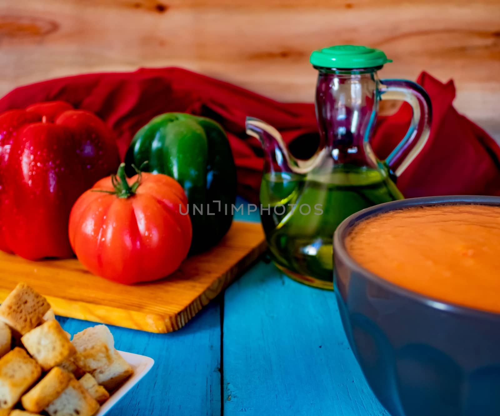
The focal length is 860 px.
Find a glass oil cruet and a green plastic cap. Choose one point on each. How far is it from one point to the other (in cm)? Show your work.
Glass oil cruet: pixel (334, 161), depth ≈ 61.4 cm
Green plastic cap: pixel (349, 57), depth ≈ 57.6 cm
Gap in the image plane ≈ 6.8 cm
Depth gap = 61.4 − 57.6 = 3.8 cm
Straight-line distance = √(gap in the image plane² + depth gap²) = √(6.8² + 3.8²) = 7.8 cm
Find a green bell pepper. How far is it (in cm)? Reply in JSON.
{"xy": [192, 168], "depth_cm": 65.9}
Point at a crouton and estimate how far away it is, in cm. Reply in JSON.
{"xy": [48, 344], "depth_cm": 46.0}
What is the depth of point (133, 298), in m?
0.592
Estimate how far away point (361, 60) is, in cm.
57.5
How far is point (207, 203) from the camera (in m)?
0.669
